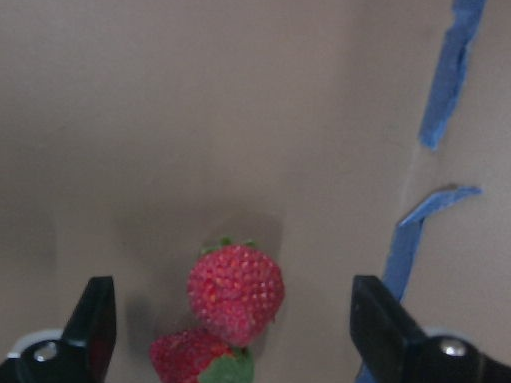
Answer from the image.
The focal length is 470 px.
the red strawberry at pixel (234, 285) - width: 1 inch
